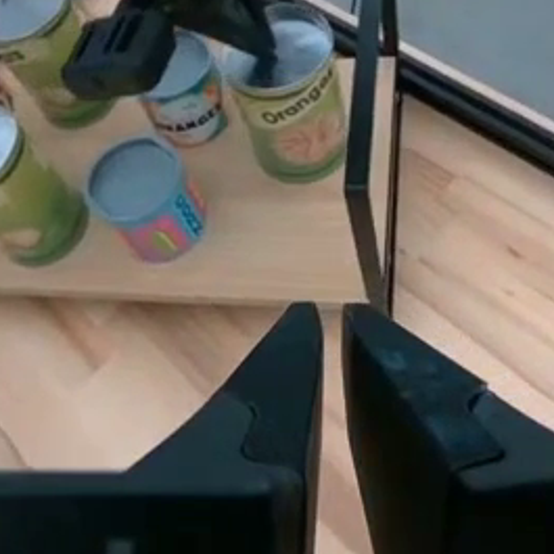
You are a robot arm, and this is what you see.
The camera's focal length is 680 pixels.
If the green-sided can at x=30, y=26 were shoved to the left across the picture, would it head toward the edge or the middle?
The edge.
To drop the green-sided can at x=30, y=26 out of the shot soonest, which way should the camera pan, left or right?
Right.
